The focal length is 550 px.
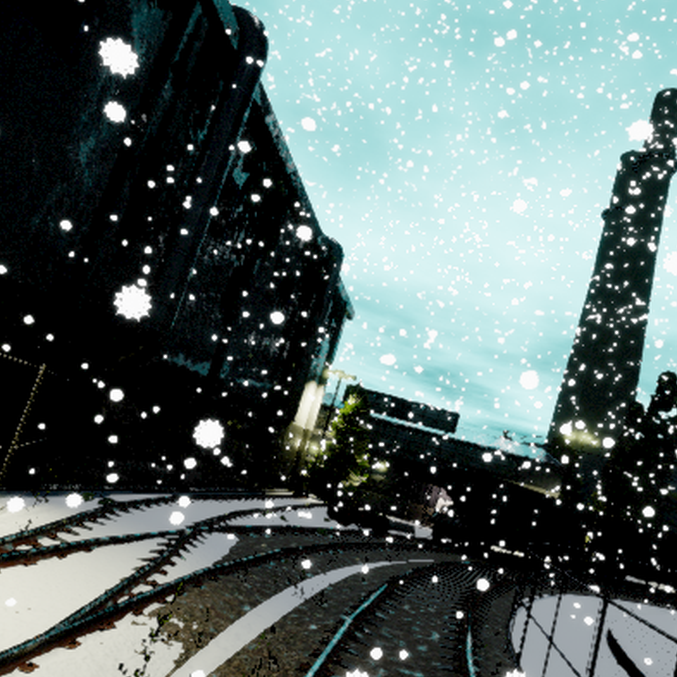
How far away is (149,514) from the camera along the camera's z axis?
1522cm

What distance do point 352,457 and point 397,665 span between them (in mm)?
34108

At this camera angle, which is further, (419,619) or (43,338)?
(43,338)

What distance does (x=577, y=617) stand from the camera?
60.5ft

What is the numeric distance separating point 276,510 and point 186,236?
13.2 metres

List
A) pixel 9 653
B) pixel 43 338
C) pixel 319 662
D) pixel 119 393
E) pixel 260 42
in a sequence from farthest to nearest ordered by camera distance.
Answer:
pixel 260 42
pixel 43 338
pixel 119 393
pixel 319 662
pixel 9 653

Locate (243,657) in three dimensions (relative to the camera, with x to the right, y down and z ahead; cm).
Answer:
(-123, 427, 715)

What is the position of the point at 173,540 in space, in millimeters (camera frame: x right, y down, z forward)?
(-3610, 4570, 12449)

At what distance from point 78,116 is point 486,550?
26.3 meters

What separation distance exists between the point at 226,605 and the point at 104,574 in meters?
1.97

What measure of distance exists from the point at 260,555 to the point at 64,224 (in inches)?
313

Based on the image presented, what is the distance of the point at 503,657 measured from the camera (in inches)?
391

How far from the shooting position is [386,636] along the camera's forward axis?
30.5 ft

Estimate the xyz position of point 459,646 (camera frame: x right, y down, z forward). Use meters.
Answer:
(2.22, 5.68, 9.39)

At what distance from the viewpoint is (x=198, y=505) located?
2004 centimetres

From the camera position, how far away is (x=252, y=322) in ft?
96.2

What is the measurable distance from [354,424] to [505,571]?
21249 millimetres

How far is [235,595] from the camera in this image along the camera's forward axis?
9.83m

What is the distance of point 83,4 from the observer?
15114 mm

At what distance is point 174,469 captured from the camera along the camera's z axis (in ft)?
80.8

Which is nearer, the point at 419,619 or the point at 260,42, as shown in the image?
the point at 419,619

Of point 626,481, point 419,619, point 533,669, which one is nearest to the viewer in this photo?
point 533,669

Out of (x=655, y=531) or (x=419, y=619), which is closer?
(x=419, y=619)
